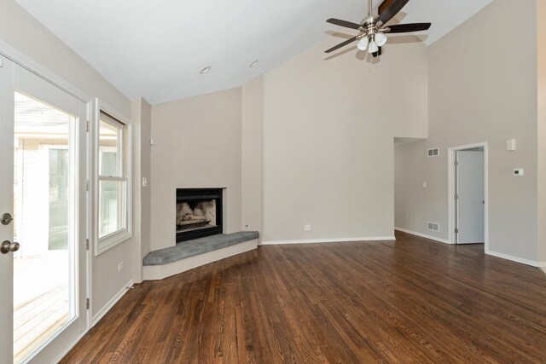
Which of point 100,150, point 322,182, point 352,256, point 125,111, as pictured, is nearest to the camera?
point 100,150

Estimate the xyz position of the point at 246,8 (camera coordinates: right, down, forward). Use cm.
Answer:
(-27, -177, 264)

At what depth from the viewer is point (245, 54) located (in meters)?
3.71

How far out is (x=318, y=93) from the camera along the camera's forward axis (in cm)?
557

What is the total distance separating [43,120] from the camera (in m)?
1.77

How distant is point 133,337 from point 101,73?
7.71 ft

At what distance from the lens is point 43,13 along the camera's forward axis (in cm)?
160

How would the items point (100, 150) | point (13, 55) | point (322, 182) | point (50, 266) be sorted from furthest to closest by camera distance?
point (322, 182) > point (100, 150) > point (50, 266) > point (13, 55)

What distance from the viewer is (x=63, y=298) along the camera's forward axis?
2.02 meters

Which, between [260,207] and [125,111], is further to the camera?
[260,207]

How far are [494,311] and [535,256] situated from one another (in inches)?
89.7

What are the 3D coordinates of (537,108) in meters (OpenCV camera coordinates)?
(3.98, -1.11, 3.90)

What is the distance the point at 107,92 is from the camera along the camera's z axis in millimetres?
2561

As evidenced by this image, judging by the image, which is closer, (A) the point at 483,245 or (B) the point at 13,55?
(B) the point at 13,55

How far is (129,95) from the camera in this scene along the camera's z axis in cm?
303

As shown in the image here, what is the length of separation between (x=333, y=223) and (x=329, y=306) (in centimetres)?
309

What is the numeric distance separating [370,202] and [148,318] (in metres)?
4.77

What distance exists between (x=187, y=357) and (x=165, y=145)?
2861mm

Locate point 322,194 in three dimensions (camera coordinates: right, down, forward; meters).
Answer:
(1.07, 0.28, 5.57)

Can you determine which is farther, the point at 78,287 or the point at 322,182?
the point at 322,182

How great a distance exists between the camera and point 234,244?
4.54 meters

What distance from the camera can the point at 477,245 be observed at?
536 centimetres

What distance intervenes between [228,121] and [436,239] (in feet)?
16.9
